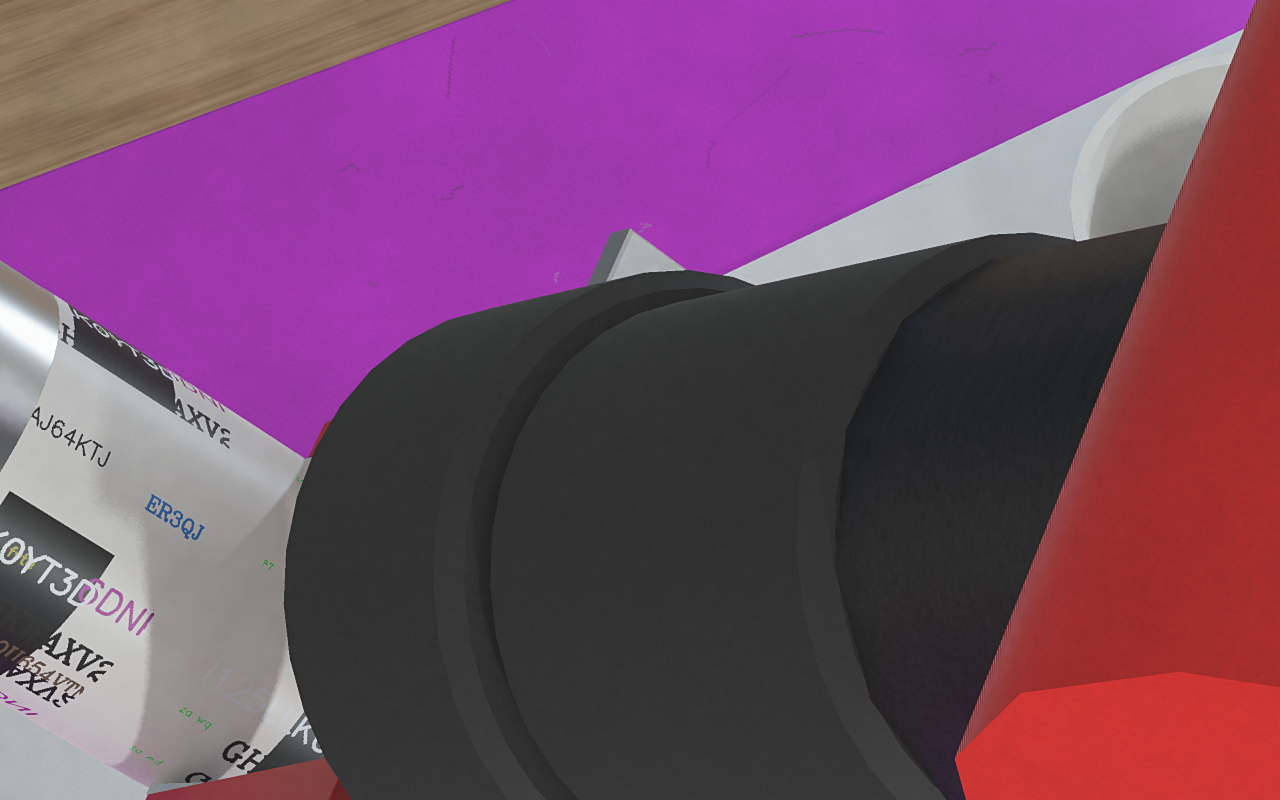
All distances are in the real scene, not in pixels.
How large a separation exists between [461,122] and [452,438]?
472 millimetres

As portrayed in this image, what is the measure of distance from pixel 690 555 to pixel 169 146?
0.53m

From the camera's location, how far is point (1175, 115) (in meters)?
0.81

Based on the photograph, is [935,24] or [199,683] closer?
[199,683]

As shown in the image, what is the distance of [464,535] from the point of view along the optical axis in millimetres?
424

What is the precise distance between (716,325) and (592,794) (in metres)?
0.06

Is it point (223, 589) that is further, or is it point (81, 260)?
point (81, 260)

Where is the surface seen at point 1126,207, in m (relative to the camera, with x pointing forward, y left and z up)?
(0.824, -0.118, 0.047)

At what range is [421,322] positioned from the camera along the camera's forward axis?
2.839 feet

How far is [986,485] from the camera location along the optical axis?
351 millimetres

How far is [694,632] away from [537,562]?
0.106ft

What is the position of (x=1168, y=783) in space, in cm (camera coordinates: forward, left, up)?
(30.5, -4.8, -3.5)

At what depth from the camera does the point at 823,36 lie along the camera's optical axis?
90.7 cm

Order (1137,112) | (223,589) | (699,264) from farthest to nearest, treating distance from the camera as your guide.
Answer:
1. (699,264)
2. (1137,112)
3. (223,589)

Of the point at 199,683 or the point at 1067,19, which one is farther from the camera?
the point at 1067,19

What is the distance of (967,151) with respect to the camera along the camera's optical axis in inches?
35.03

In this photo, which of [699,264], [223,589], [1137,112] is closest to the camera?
[223,589]

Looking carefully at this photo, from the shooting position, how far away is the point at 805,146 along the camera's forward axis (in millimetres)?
891

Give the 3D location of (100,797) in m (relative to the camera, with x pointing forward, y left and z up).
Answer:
(0.803, 0.128, -0.094)

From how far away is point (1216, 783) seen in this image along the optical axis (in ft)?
0.99

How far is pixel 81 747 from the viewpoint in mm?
536

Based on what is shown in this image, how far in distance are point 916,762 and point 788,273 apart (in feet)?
1.65
